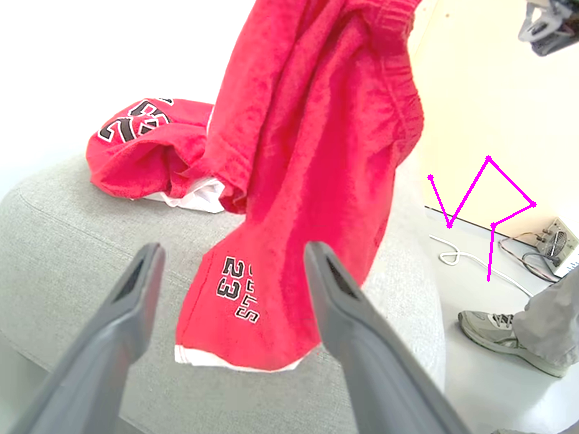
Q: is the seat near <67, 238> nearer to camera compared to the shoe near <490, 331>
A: yes
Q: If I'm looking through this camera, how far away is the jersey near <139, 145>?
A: about 33.2 cm
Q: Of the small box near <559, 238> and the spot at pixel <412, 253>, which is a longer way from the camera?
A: the small box near <559, 238>
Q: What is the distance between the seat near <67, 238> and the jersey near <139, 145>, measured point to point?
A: about 13.0 cm
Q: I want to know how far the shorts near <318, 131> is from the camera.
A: about 21.1 cm
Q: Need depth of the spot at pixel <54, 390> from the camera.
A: about 5.4 cm
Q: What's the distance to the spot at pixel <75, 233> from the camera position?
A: about 34.1 cm
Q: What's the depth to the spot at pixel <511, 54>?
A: about 136.1 cm
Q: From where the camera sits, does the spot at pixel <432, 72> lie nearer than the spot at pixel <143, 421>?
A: no
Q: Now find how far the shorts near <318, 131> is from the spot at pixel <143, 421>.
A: about 38.3 cm
